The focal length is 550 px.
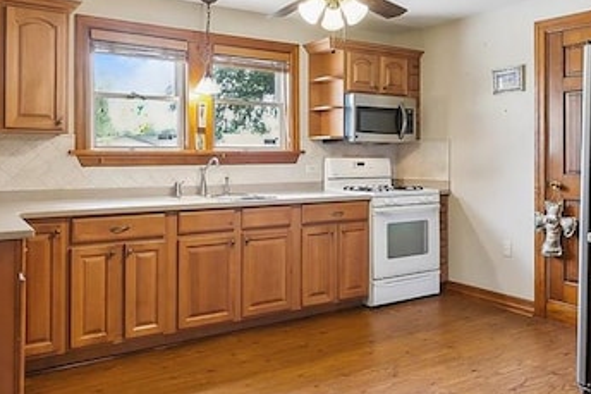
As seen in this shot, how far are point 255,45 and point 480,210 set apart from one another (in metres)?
2.36

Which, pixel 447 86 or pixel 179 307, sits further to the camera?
pixel 447 86

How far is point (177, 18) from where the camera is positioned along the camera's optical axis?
13.3ft

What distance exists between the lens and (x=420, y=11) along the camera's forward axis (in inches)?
178

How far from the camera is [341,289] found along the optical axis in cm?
429

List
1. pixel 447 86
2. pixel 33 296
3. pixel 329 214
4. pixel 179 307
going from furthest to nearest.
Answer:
pixel 447 86 > pixel 329 214 > pixel 179 307 > pixel 33 296

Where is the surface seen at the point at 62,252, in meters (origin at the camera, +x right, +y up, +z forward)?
(-1.32, -0.31, 3.02)

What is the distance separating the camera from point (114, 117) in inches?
151

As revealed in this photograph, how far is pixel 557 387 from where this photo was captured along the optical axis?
302 cm

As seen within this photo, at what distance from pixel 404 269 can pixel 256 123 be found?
1.73 metres

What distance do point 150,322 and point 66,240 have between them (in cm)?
75

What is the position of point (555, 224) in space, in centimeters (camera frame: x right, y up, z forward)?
(189, -19, 414)

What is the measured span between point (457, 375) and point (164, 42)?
2964 millimetres

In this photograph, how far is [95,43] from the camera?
12.1ft

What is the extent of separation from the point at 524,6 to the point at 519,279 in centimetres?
215

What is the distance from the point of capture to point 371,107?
4.70 m

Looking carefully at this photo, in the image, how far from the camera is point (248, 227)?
12.4 feet

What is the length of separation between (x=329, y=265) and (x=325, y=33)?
209 cm

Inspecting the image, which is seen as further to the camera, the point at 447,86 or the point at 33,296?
the point at 447,86

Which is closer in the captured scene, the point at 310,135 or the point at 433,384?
the point at 433,384

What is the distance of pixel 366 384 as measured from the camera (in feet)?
9.87

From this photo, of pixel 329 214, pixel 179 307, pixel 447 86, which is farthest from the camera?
pixel 447 86

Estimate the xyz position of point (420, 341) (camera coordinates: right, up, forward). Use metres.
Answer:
(0.81, -0.94, 3.70)
